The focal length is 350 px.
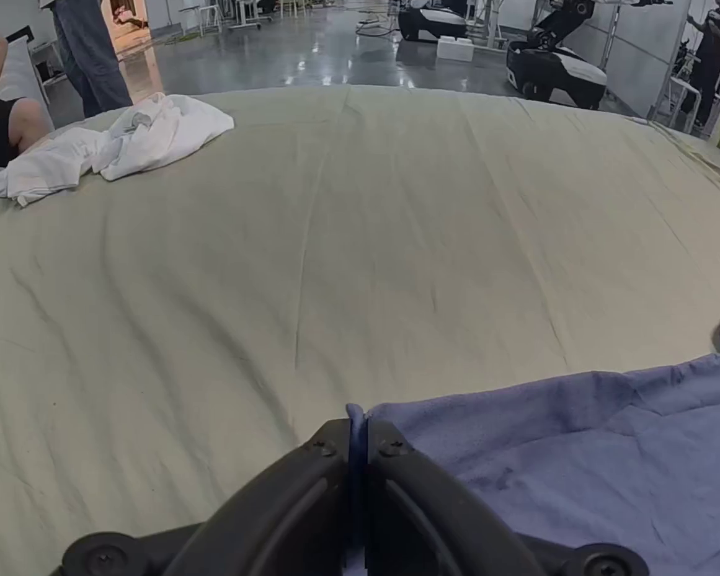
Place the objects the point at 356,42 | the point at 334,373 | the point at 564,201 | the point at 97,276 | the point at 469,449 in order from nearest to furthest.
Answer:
the point at 469,449 < the point at 334,373 < the point at 97,276 < the point at 564,201 < the point at 356,42

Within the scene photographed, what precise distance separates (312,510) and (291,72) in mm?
2921

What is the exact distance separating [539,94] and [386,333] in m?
2.373

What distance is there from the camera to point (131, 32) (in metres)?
4.390

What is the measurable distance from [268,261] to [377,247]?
0.338ft

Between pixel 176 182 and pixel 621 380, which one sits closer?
pixel 621 380

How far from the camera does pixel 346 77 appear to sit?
2.215 meters

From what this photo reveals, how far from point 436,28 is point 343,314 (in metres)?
3.622

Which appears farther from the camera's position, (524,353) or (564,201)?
(564,201)

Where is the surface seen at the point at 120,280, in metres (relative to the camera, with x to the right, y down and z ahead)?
(-0.238, -0.006, 0.298)

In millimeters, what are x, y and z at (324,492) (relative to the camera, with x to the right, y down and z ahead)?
(-9, 51, 77)

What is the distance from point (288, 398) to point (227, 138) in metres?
0.434

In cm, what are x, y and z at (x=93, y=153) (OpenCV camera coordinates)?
(-45.1, -22.3, 45.2)

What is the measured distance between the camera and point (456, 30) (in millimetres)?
2721

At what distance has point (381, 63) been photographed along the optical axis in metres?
2.431

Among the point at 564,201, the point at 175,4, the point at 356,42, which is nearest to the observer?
the point at 564,201

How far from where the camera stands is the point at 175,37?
406.7cm

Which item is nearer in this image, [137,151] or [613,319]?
[613,319]

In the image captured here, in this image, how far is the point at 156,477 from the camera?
187 mm

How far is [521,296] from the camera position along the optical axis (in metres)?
0.289

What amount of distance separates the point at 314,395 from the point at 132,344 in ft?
0.532

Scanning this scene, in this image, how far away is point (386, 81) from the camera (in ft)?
6.944

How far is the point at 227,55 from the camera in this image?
9.774 ft
